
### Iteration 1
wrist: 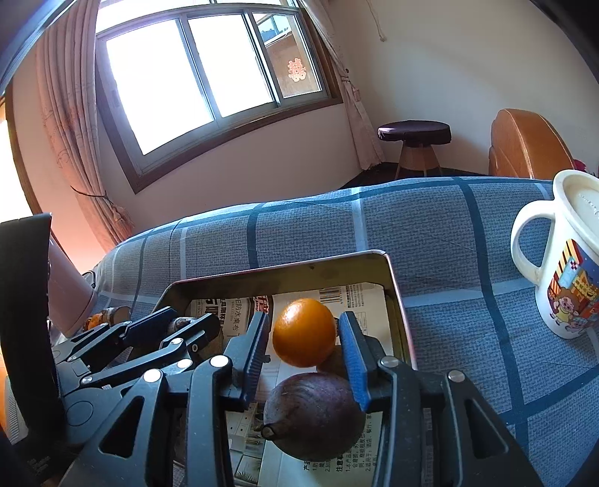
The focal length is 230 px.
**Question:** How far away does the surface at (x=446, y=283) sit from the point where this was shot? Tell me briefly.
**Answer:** Roughly 6.3 in from the viewpoint.


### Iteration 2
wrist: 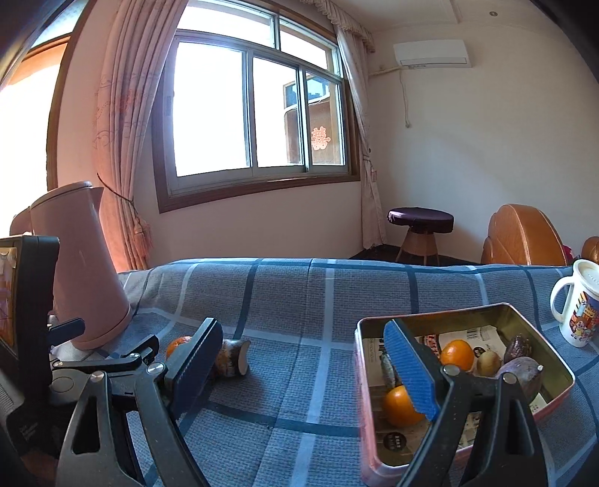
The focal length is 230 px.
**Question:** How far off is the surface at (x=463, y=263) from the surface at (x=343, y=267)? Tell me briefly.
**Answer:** Roughly 90.6 in in a straight line.

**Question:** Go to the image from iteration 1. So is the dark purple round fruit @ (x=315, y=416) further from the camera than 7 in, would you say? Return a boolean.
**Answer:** False

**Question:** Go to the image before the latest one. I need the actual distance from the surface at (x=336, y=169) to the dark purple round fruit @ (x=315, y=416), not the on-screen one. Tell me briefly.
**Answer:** The distance is about 80.4 in.

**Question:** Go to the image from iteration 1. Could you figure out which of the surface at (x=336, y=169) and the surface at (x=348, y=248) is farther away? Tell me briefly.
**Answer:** Farther: the surface at (x=336, y=169)

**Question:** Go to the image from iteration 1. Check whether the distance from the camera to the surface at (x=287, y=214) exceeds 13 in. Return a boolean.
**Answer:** False

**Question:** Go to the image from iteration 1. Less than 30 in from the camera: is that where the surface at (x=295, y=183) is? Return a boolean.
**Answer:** False

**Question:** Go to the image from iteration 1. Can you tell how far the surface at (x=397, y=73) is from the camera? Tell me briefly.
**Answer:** Roughly 58.0 in.

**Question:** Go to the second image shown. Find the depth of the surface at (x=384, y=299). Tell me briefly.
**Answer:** Somewhere near 10.2 in.

